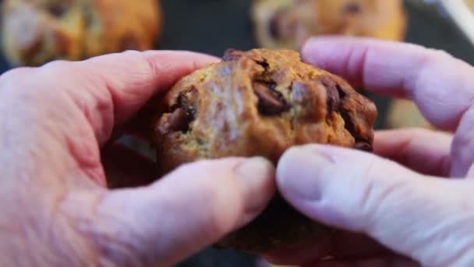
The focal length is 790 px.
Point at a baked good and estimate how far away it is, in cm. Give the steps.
Location: (261, 127)
Edges: (155, 121), (372, 133)
Apparent size = √((372 - 155)² + (133 - 121)²) = 217 px
Physical size ≈ 7.2 cm
Distance from the camera = focal length · physical size / apparent size = 790 · 7.2 / 217 = 26.2 cm
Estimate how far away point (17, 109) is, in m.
0.252
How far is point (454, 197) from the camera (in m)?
0.246
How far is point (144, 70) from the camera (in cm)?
28.8
